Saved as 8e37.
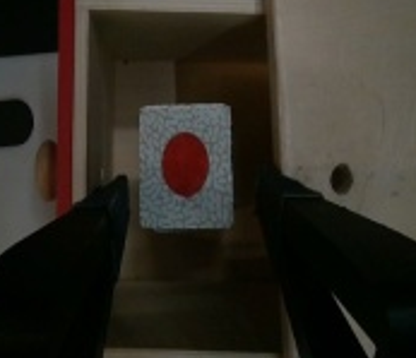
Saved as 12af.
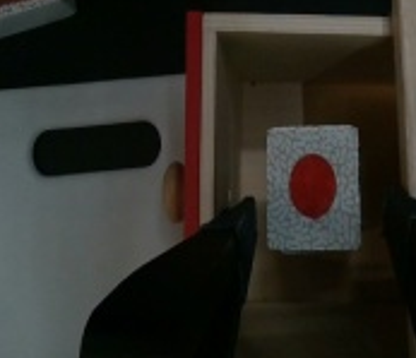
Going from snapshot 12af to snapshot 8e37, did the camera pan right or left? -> right
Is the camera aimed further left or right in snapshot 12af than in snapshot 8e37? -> left
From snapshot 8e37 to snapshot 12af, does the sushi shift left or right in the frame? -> right
